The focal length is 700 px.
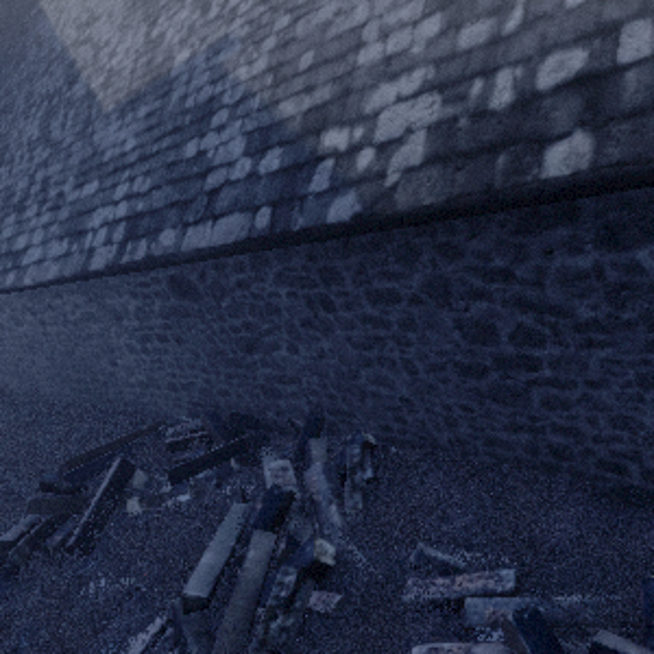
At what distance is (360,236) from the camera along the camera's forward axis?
592 cm

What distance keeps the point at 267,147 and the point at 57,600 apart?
5.18 meters

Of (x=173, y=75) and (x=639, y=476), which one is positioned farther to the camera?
(x=173, y=75)

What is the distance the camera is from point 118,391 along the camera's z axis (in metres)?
12.0

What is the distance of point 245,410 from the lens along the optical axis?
915 cm

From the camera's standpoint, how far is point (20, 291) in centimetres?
1207

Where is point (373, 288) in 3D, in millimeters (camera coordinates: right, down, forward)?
(434, -321, 6116)

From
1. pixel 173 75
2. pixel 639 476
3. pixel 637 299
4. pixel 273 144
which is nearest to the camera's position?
pixel 637 299

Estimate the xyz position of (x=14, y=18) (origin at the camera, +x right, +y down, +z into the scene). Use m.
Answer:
(-7.53, -7.48, 18.17)

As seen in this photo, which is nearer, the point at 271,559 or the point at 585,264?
the point at 585,264

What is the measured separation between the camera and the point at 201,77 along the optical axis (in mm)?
8584

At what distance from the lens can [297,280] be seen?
6.83 metres

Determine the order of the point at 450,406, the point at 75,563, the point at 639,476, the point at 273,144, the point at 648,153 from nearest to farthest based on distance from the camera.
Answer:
the point at 648,153
the point at 639,476
the point at 450,406
the point at 273,144
the point at 75,563

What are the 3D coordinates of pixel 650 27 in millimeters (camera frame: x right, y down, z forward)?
(1872, -1715, 3936)

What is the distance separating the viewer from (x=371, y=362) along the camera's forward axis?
6.71m

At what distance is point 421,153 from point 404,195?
331 millimetres

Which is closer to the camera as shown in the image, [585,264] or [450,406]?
[585,264]

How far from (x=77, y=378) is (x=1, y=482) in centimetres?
218

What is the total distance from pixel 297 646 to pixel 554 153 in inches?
155

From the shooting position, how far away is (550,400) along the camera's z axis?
17.5ft

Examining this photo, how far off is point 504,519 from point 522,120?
3.06 m

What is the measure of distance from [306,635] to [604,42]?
450 cm

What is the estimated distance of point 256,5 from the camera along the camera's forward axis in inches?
315
